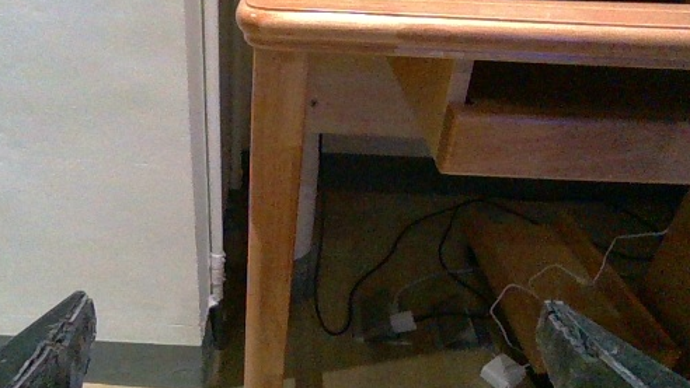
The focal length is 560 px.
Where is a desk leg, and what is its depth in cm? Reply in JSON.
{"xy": [281, 72], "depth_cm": 36.6}
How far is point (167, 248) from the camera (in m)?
0.833
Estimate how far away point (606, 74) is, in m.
0.397
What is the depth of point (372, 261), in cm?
130.4
